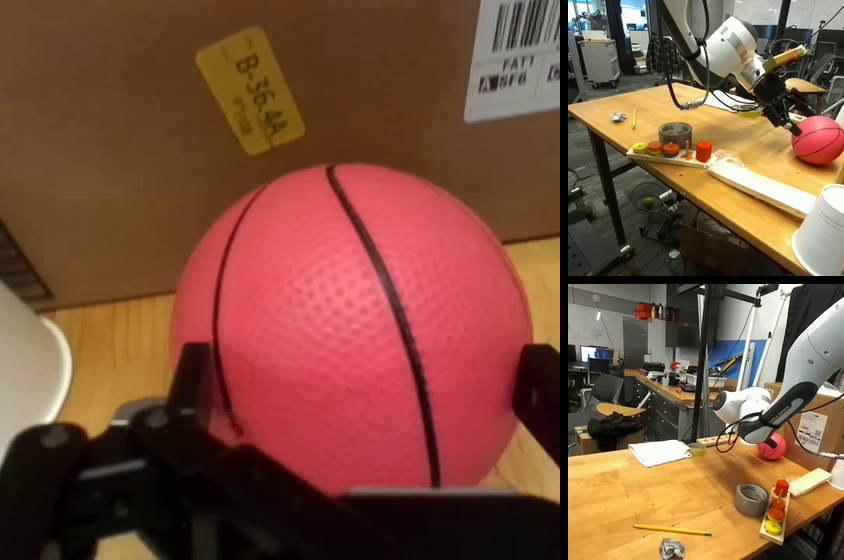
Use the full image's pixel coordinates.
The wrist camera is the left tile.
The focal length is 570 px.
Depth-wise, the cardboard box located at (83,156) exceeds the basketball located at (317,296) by 8.3 cm.
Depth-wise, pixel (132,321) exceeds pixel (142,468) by 18.1 cm.
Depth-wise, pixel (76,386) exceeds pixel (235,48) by 7.4 cm.
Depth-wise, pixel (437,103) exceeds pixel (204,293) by 5.9 cm.
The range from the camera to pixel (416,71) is 20.8 cm.
